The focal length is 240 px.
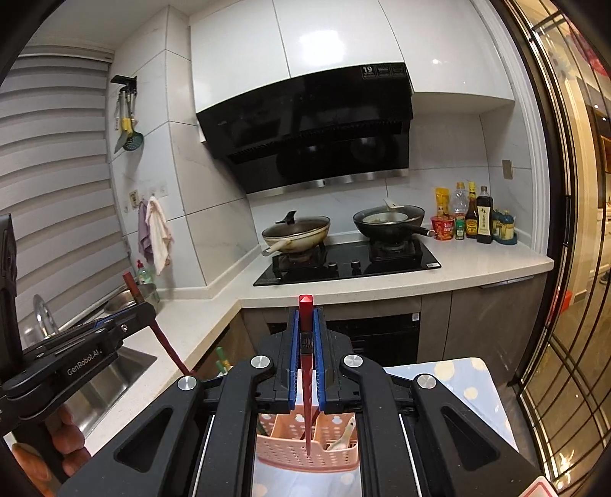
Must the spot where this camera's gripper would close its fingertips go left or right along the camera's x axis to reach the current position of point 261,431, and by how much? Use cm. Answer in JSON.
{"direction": "left", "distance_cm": 7.7}

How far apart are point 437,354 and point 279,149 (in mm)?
1144

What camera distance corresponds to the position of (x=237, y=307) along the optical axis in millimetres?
858

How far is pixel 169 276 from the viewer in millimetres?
935

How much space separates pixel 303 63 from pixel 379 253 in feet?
2.828

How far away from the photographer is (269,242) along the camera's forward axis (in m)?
1.029

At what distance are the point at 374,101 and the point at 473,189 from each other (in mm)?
633

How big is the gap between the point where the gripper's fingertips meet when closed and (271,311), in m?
0.776

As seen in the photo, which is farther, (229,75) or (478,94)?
(229,75)

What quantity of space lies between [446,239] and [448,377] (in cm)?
81.5

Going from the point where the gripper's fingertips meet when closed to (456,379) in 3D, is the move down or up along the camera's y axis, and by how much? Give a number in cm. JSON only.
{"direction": "down", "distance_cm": 23.1}

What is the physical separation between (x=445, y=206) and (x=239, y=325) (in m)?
1.166

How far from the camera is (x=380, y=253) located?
992mm

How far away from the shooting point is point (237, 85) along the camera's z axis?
2.516 ft

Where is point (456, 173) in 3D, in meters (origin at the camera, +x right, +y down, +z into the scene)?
(0.824, -0.461, 1.060)

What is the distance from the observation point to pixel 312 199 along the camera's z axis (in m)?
1.281

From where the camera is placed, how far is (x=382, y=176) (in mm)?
1126

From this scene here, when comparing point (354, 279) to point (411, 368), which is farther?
point (354, 279)

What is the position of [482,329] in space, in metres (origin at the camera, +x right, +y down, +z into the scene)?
(0.708, 0.291, 0.728)

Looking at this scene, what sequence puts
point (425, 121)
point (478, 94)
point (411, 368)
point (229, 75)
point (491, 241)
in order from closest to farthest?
point (411, 368), point (478, 94), point (229, 75), point (491, 241), point (425, 121)

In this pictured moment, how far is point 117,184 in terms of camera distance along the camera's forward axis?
2.768ft

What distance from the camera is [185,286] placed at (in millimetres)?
932

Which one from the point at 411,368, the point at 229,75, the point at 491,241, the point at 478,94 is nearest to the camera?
the point at 411,368

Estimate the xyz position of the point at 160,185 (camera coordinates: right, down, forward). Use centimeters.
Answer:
(-59.5, -28.7, 79.5)

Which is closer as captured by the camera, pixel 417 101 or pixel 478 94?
pixel 478 94

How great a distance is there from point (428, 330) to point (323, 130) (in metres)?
0.908

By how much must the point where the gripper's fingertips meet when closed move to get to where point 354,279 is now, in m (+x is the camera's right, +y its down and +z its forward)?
(0.171, 0.045, 0.726)
